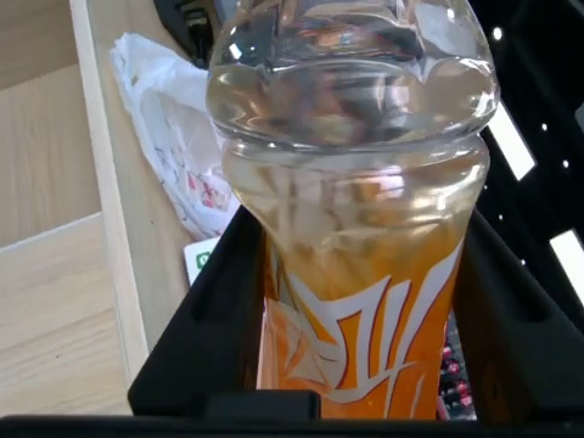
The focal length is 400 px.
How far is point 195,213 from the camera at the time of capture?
1.743ft

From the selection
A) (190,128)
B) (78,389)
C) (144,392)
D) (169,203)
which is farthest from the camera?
(190,128)

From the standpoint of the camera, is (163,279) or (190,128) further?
(190,128)

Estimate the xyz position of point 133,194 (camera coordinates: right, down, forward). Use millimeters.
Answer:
(-162, -25, 424)

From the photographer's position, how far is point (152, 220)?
446 mm

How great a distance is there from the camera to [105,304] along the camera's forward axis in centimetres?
35.0

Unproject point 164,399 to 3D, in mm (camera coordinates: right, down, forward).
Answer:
(-21, 31, 69)

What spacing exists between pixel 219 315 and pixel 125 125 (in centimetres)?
42.6

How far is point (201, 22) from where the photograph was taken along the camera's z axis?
1.017 metres

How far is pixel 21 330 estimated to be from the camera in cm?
36.4

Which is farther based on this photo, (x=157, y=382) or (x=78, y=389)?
(x=78, y=389)

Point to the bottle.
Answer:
(353, 243)

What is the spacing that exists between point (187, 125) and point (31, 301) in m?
0.403

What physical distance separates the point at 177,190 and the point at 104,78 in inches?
5.64

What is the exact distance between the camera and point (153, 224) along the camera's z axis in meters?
0.446

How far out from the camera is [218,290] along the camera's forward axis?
0.092 meters

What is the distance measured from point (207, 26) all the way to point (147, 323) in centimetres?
86.2

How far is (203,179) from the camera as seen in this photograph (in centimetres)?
69.4
